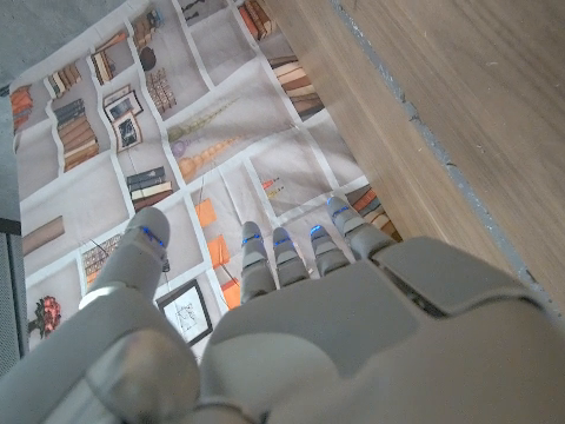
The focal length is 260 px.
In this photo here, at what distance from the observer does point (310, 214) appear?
0.537 m

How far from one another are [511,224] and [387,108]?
181 millimetres

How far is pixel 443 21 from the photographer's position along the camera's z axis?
0.195 metres

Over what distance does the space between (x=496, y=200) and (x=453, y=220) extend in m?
0.080

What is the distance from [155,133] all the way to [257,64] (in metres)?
0.308

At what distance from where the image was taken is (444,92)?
8.84 inches

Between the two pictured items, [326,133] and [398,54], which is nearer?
[398,54]

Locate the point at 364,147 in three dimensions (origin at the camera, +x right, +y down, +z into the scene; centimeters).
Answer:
(14.8, -10.5, 47.3)

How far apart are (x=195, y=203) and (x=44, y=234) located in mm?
413

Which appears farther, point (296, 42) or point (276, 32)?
point (276, 32)

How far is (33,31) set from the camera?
83.3 cm

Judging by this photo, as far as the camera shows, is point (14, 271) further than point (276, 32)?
Yes

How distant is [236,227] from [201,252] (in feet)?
0.286

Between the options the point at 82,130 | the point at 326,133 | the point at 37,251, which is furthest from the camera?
the point at 82,130

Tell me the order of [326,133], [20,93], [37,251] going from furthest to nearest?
[20,93], [37,251], [326,133]

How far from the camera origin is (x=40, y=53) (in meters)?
0.885

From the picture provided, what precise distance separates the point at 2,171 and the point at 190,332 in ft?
4.108

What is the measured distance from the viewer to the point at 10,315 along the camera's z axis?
123.3 cm

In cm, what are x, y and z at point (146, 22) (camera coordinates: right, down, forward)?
(-41.0, -52.4, 82.0)

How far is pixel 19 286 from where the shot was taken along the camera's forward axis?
4.248ft

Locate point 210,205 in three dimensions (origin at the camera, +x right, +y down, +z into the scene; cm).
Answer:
(-16.2, -1.3, 60.0)

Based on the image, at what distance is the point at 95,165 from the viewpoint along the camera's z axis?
2.307 ft

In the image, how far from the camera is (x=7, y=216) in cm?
136.7
